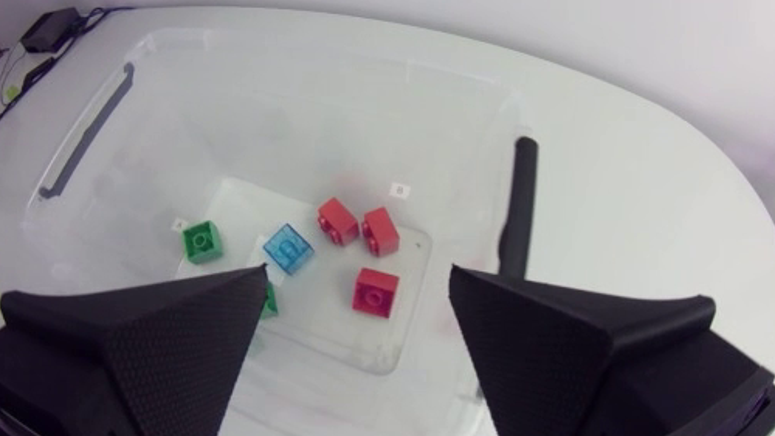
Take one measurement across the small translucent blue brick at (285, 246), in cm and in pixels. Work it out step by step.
True size ≈ 3.6 cm
Opposite edges: (275, 235), (303, 264)
Size in pixels = √((303 - 275)² + (264 - 235)²) = 40 px
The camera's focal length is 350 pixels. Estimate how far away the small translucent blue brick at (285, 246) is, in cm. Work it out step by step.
Depth = focal length × true size / size in pixels = 350 × 3.6 / 40 = 31.5 cm
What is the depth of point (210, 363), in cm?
6.9
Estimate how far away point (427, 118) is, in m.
0.212
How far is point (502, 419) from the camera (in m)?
0.069
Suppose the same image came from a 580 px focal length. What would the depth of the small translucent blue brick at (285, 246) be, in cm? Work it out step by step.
Depth = focal length × true size / size in pixels = 580 × 3.6 / 40 = 52.2 cm
